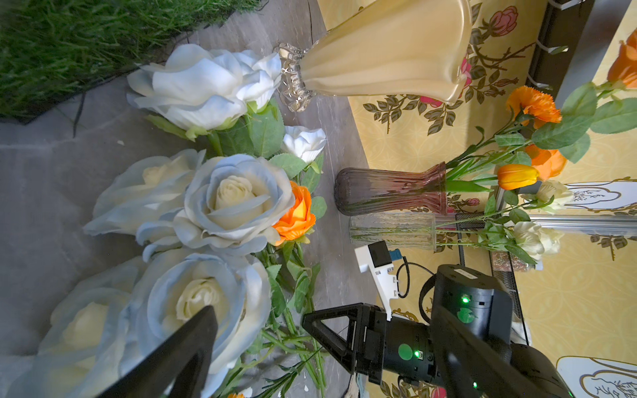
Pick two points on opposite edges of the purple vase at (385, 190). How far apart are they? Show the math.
Real size ≈ 21.3 cm
Opposite edges: (334, 193), (445, 188)
Apparent size = √((445 - 334)² + (193 - 188)²) = 111 px
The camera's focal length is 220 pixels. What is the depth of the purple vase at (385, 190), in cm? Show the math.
Depth = focal length × real size / apparent size = 220 × 21.3 / 111 = 42.2 cm
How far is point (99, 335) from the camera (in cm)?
12.4
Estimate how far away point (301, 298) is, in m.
0.320
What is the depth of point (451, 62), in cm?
21.3
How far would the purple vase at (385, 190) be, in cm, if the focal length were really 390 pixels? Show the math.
Depth = focal length × real size / apparent size = 390 × 21.3 / 111 = 74.8 cm
